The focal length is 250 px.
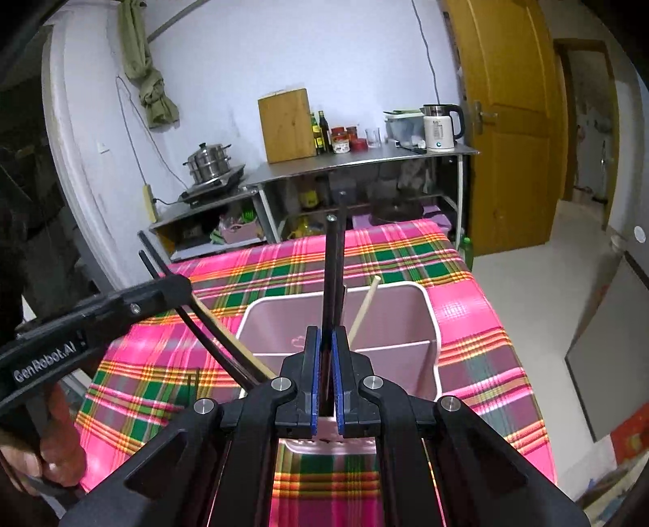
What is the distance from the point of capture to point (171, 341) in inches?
15.48

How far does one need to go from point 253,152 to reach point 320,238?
47.83 inches

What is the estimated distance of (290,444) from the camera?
21.8 cm

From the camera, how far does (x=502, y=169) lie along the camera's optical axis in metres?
1.073

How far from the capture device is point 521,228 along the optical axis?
1289 mm

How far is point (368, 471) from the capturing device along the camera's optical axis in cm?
18.6

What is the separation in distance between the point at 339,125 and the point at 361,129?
0.137m

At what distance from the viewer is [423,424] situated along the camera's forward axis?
0.205 ft

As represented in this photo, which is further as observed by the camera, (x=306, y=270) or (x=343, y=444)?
(x=306, y=270)

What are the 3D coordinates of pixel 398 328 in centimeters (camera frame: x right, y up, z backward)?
(6.8, -5.0, -21.5)

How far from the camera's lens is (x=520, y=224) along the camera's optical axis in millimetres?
1275

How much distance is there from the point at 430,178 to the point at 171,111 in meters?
1.779

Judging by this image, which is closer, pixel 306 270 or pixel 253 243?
pixel 306 270

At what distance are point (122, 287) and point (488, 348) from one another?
1.600 meters

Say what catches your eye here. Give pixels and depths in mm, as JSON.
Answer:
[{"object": "pink plastic utensil holder", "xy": [426, 312], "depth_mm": 173}, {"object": "pale wooden chopstick", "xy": [365, 308], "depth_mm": 152}]

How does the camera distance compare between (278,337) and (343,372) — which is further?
(278,337)

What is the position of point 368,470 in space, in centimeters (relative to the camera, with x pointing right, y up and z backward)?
(4.5, -19.7, -18.7)

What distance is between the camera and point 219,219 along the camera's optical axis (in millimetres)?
1381
